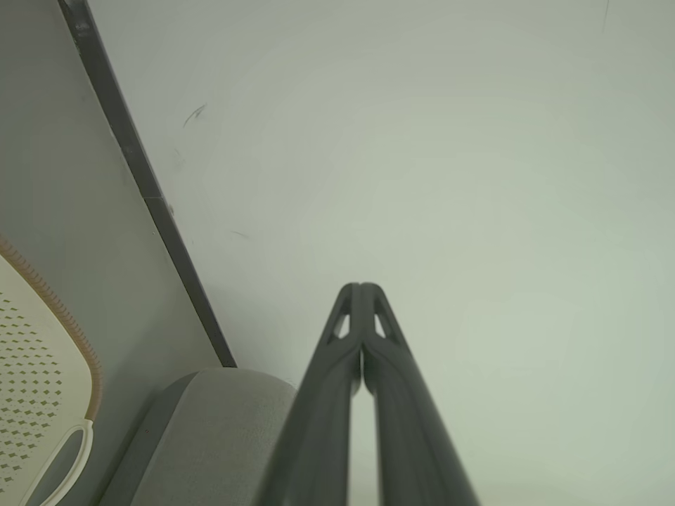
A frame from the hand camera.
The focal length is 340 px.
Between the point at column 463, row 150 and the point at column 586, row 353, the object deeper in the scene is the point at column 586, row 353.
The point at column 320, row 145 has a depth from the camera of 18.0 inches.
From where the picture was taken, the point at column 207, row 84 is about 17.8 inches away.
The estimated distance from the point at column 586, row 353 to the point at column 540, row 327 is 4.8 inches.
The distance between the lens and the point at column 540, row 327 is 19.6 inches.
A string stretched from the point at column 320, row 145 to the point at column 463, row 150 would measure 7.2 inches.
